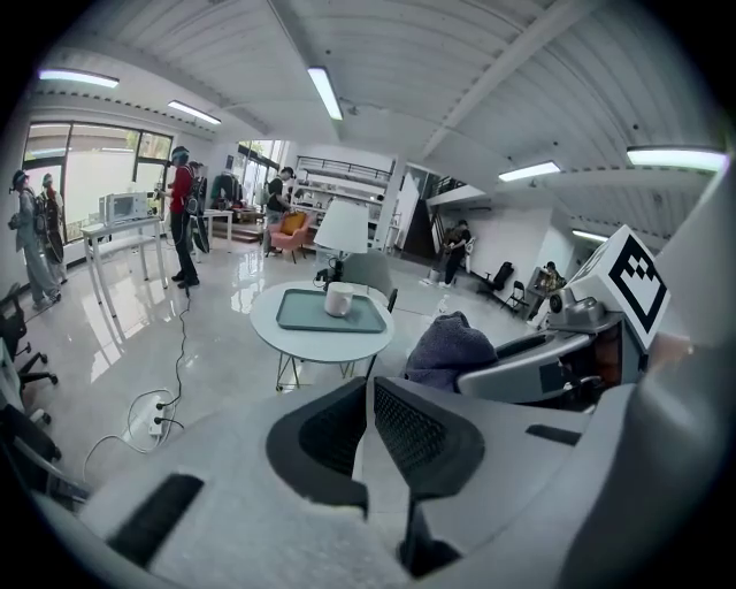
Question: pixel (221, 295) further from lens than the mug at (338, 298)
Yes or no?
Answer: Yes.

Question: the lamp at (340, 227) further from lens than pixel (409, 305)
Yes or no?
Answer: No.

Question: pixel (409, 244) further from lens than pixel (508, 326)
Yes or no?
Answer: Yes.

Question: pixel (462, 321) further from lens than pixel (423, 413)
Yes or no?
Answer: Yes.

